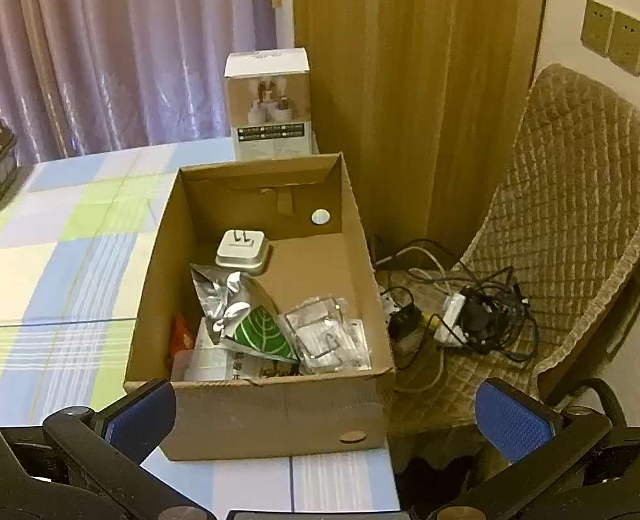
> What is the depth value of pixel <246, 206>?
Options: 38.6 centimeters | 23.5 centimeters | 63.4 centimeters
63.4 centimeters
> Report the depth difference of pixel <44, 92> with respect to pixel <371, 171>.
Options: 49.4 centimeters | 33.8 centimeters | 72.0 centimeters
49.4 centimeters
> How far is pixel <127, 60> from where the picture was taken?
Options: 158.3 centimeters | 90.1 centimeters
158.3 centimeters
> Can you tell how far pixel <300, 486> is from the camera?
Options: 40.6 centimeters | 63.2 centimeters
40.6 centimeters
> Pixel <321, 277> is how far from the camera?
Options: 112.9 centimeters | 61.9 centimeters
61.9 centimeters
